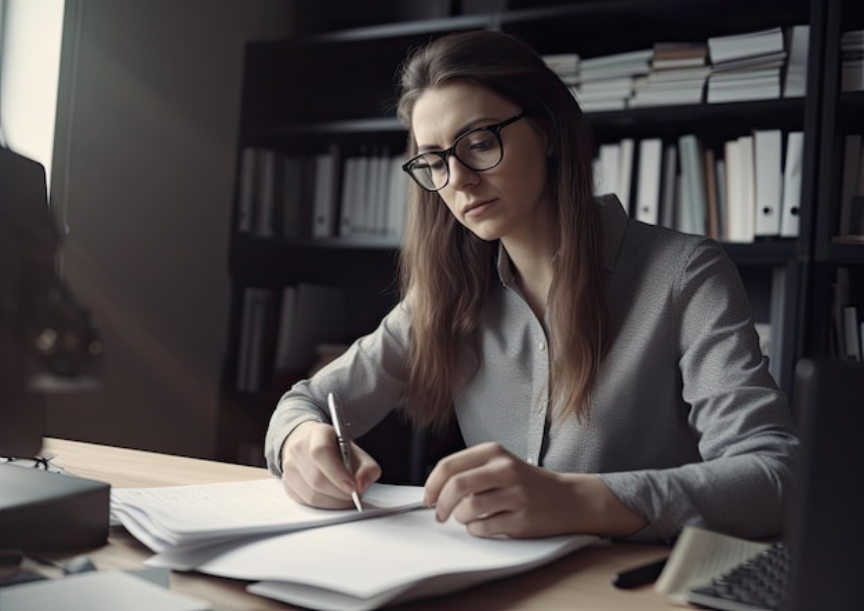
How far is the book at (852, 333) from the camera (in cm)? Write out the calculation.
Edge pixels: (852, 306), (854, 358)
True span ≈ 12.8 cm
Apparent span = √((854 − 852)² + (358 − 306)²) = 52 px
Focal length ≈ 910 px
Depth = focal length × true span ÷ apparent span = 910 × 12.8 ÷ 52 = 224.0 cm
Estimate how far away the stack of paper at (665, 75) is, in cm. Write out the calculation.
Edge pixels: (635, 83), (705, 83)
True span ≈ 18.5 cm
Apparent span = 705 − 635 = 70 px
Depth = focal length × true span ÷ apparent span = 910 × 18.5 ÷ 70 = 240.5 cm
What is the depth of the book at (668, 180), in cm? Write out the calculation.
Edge pixels: (670, 144), (667, 227)
True span ≈ 22.3 cm
Apparent span = √((670 − 667)² + (227 − 144)²) = 83 px
Depth = focal length × true span ÷ apparent span = 910 × 22.3 ÷ 83 = 244.5 cm
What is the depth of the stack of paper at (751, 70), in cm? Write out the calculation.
Edge pixels: (709, 56), (786, 56)
True span ≈ 19.6 cm
Apparent span = 786 − 709 = 77 px
Depth = focal length × true span ÷ apparent span = 910 × 19.6 ÷ 77 = 231.6 cm
